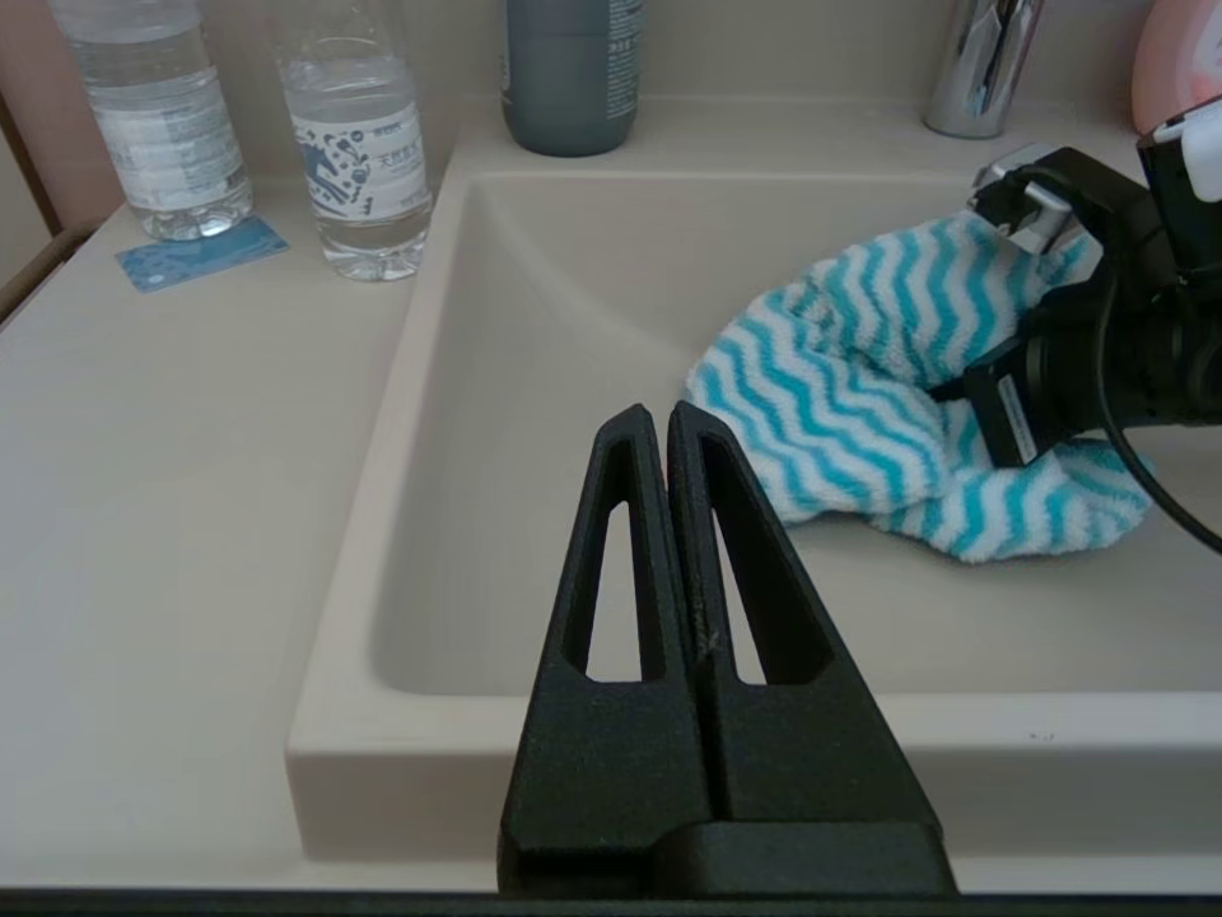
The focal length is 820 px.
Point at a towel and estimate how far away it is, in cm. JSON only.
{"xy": [852, 383], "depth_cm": 37.2}
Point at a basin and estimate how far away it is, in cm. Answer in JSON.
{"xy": [561, 319], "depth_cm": 45.8}
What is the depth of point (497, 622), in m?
0.300
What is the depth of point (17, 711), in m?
0.264
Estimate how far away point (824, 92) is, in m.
0.515
